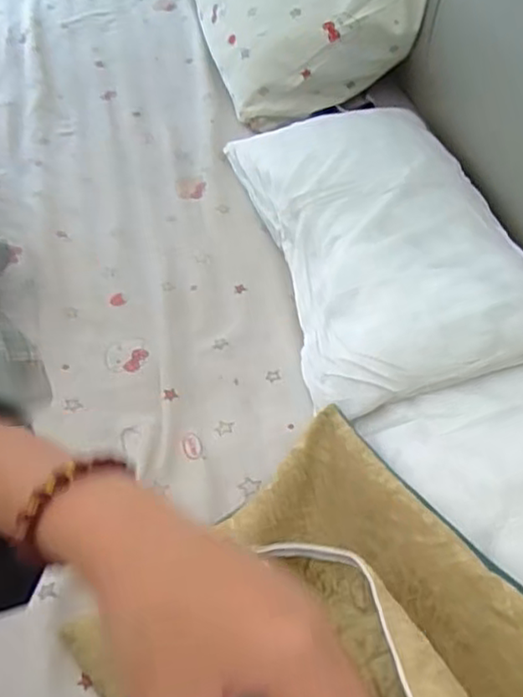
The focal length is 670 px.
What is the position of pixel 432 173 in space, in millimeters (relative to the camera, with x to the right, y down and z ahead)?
(223, -228, 842)

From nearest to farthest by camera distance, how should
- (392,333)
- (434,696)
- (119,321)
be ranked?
(434,696), (392,333), (119,321)

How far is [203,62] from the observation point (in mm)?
1147

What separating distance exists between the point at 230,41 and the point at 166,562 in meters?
0.982

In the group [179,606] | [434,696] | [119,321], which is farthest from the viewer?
[119,321]

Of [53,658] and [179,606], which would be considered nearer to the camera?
[179,606]

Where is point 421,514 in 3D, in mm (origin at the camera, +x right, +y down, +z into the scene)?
(141, 145, 573)

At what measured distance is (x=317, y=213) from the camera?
836 mm

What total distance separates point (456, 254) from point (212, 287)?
1.020 ft

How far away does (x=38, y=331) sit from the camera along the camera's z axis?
2.620 ft

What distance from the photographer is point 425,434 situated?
0.638m

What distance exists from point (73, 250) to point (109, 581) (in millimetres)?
705

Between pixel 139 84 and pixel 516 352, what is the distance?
806 mm

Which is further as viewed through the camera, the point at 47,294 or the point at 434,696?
the point at 47,294

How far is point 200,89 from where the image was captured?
43.65 inches

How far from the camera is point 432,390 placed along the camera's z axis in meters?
0.669

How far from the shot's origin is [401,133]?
0.914m

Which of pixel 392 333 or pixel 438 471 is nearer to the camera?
pixel 438 471

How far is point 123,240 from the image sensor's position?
920mm

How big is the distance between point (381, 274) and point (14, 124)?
649 millimetres

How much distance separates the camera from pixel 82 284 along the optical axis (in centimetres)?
85.3

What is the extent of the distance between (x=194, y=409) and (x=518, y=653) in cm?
40.4

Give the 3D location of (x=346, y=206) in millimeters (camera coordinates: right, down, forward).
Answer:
(108, -178, 822)
